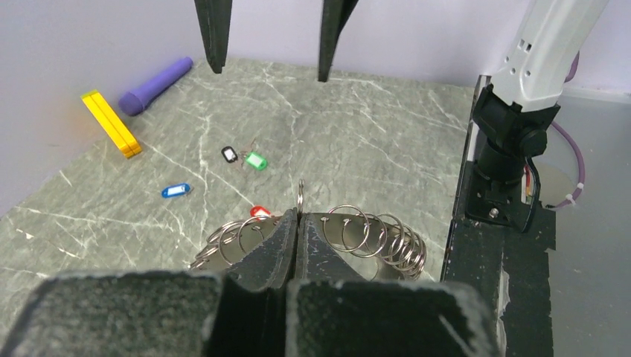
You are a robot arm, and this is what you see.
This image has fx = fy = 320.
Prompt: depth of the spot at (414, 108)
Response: 63.7 cm

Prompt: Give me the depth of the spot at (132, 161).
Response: 61.7 cm

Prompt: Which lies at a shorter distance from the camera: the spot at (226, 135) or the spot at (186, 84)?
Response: the spot at (226, 135)

